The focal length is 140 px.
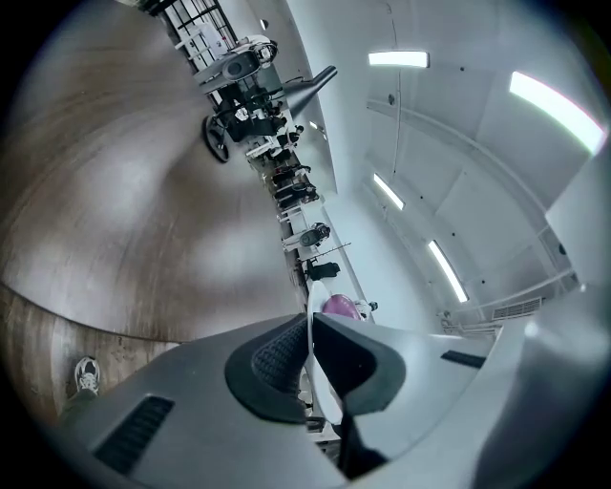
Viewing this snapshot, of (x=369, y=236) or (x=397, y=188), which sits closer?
(x=397, y=188)

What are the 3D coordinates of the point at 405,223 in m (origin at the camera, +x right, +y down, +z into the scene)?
(2.732, -0.559, 3.568)

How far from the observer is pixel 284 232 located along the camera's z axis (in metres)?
4.299

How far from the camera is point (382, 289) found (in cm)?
350.9

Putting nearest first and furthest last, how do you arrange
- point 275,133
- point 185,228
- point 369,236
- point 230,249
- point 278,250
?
point 185,228 < point 230,249 < point 278,250 < point 275,133 < point 369,236

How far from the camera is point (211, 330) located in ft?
0.626

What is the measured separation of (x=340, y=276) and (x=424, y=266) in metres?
2.334

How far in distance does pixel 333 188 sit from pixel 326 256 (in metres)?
2.670

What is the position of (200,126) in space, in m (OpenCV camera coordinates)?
(-0.347, -0.384, 0.328)

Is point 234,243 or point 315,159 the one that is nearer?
point 234,243

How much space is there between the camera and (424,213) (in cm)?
284.8

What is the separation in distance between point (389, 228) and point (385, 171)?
1.728 meters

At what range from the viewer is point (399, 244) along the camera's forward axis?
3.860 meters

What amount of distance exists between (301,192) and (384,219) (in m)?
2.857

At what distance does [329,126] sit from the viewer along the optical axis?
323.9 centimetres

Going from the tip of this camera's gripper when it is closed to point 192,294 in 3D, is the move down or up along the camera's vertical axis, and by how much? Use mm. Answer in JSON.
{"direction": "down", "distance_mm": 28}

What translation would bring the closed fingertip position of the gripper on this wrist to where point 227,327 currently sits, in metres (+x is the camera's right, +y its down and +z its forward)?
(-0.156, 0.102, 0.118)

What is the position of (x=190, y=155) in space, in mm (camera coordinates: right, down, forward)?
(-292, -223, 269)

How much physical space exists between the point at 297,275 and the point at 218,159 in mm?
3705

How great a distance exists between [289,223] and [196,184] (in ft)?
15.486

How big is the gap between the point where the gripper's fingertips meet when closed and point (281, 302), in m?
0.437

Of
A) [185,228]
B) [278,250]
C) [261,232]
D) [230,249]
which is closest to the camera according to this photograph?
[185,228]

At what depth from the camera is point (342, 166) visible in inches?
171.15

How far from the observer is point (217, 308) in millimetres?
226

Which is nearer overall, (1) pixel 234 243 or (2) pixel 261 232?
(1) pixel 234 243

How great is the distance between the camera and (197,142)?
0.302 metres

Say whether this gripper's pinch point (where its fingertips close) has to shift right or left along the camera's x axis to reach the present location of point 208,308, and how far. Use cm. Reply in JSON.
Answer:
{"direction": "left", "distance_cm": 17.7}
